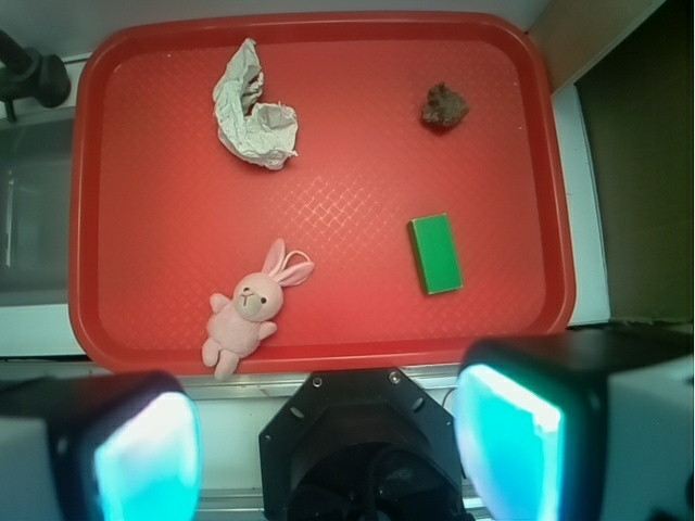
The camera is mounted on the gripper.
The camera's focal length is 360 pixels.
Prompt: Along the viewing direction, how far away is the surface at (x=313, y=183)?
A: 87 cm B: 51 cm C: 18 cm D: 30 cm
Response: D

Prompt: camera to the surface at (x=400, y=214) distance pls
A: 15 cm B: 63 cm C: 30 cm
Response: C

Prompt: Depth estimate for the surface at (x=116, y=65), please.
A: 17 cm B: 6 cm C: 10 cm D: 31 cm
Response: D

